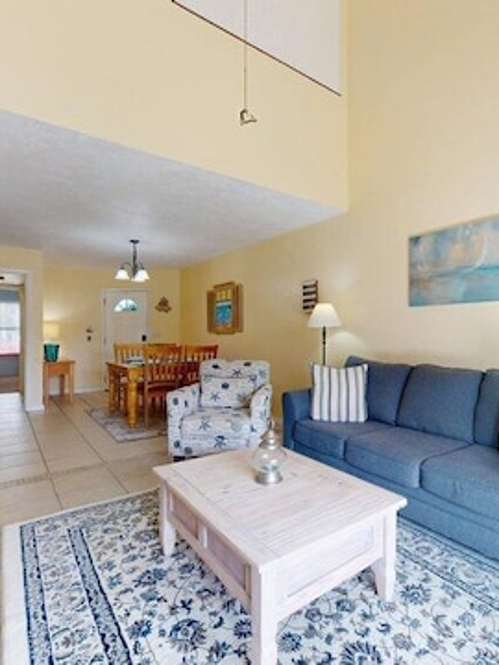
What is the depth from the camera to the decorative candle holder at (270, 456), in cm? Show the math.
Edges: (271, 420), (266, 485)
Real span parallel to the image plane ≈ 29.7 cm
Span in the image = √((271 - 266)² + (485 - 420)²) = 65 px
Focal length ≈ 400 px
Depth = focal length × real span / span in the image = 400 × 29.7 / 65 = 182.8 cm
